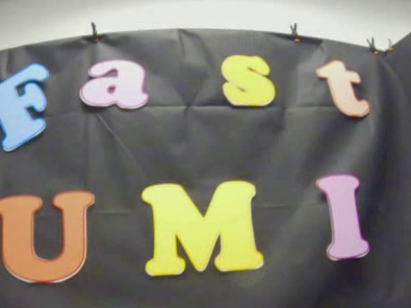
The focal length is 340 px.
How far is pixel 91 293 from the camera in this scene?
2.704 feet

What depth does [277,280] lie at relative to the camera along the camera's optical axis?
0.921 metres

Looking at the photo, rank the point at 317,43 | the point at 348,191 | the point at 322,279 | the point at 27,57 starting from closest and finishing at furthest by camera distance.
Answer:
the point at 322,279
the point at 348,191
the point at 27,57
the point at 317,43

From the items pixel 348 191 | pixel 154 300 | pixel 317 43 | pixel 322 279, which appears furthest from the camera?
pixel 317 43

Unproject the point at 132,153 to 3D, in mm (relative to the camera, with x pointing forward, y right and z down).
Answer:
(1060, -225, -5)

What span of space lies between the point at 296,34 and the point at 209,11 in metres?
0.413

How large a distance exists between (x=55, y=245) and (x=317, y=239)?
791mm

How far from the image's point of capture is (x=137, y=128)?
110.3cm

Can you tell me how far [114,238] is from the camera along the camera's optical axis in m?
0.916

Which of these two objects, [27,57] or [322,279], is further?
[27,57]

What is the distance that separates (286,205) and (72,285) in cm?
70.5

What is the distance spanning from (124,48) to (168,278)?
984mm

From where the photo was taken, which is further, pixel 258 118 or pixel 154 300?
pixel 258 118

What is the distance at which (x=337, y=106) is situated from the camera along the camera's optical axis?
1.237 metres

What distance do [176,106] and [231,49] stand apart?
0.402 m

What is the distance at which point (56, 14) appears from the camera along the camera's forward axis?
4.849 ft

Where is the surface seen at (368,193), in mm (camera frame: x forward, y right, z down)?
(1084, 566, 109)

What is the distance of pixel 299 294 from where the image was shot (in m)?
0.906

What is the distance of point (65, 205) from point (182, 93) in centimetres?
59.1

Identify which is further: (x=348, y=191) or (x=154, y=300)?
(x=348, y=191)

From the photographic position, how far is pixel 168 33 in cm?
131.4

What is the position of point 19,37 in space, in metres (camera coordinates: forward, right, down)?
(1.374, -0.801, -0.702)

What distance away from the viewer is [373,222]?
3.460 ft
